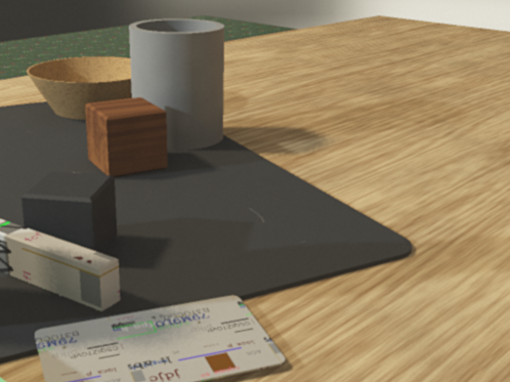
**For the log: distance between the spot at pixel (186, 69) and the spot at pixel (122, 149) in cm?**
7.7 cm

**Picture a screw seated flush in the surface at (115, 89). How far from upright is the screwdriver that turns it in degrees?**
62°

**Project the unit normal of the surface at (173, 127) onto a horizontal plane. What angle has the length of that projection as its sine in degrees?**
89°

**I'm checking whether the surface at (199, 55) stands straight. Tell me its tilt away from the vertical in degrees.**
0°

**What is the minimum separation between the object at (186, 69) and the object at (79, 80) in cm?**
2.3 cm

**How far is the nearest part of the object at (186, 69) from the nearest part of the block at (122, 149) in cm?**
1.1 cm

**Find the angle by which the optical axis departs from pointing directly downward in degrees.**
69°

